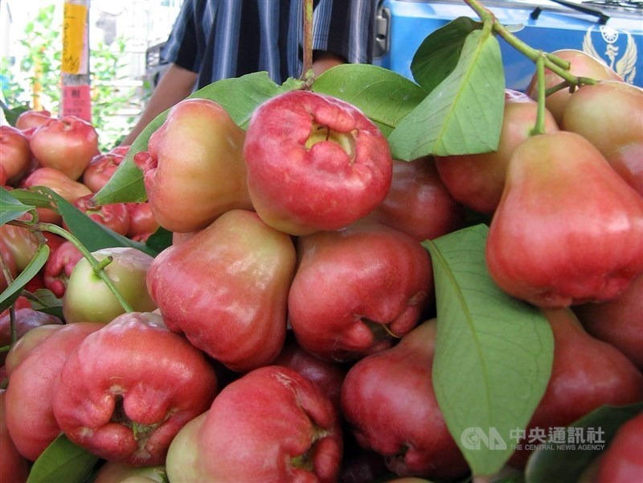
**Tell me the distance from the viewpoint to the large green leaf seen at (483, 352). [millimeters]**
368 mm.

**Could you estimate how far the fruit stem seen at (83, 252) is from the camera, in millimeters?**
493 mm.

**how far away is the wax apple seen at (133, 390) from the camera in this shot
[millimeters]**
402 mm.

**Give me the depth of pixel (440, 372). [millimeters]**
370 mm.

